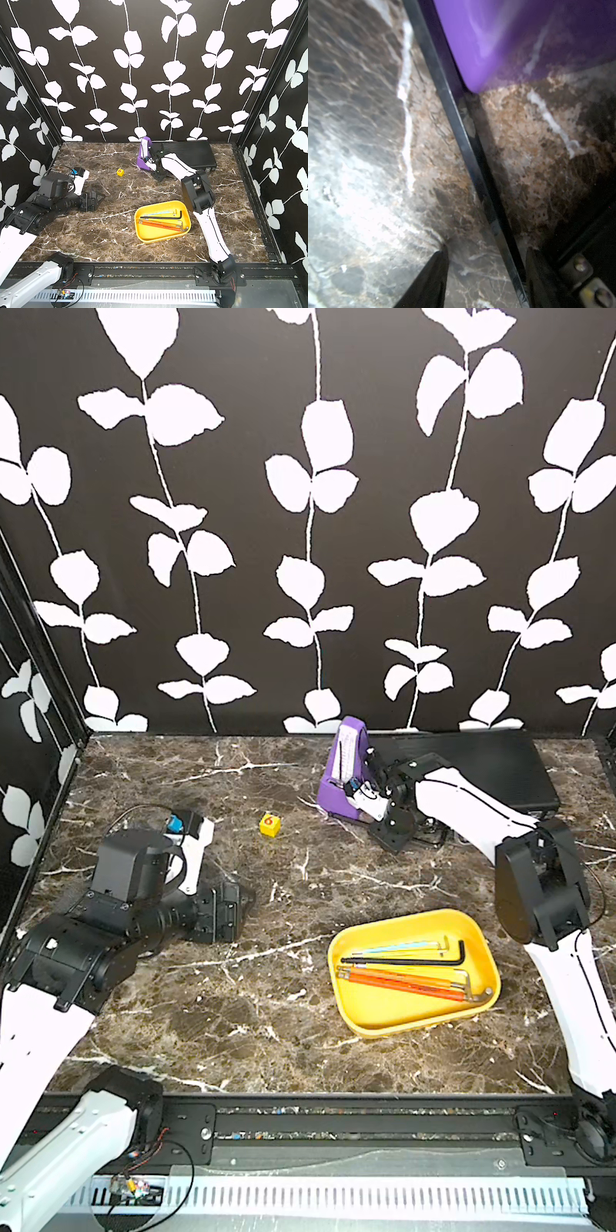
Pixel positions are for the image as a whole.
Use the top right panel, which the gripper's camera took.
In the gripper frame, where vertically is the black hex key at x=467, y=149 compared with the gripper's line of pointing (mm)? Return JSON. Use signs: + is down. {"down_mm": -55}
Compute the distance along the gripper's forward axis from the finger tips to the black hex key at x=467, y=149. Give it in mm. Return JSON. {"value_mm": 11}
